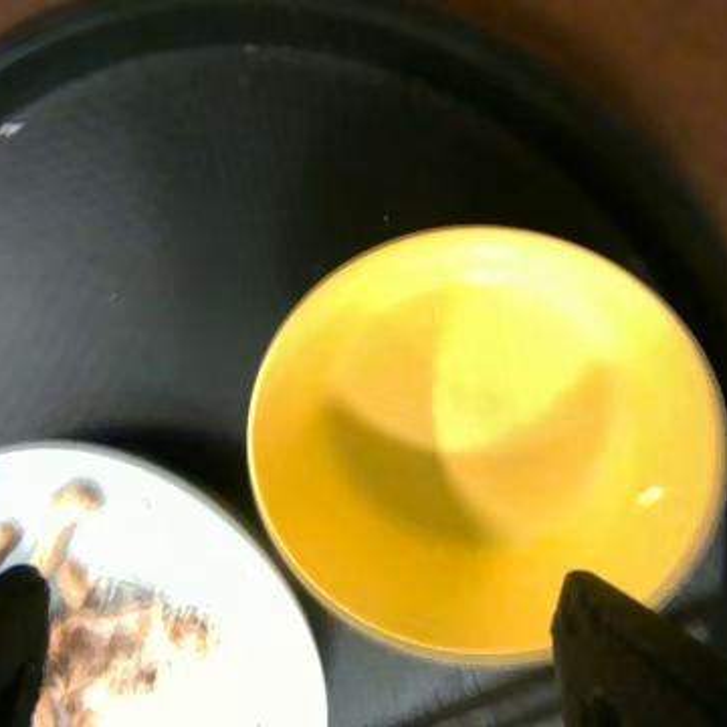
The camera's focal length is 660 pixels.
The vertical direction in the image that takes the gripper toward the black tray located at (93, 219) is up.
If the robot picked up the black tray located at (93, 219), it would carry it to the bowl located at (489, 431) by moving it to the right in the frame.
The vertical direction in the picture that takes the black tray located at (93, 219) to the bowl located at (489, 431) is down.
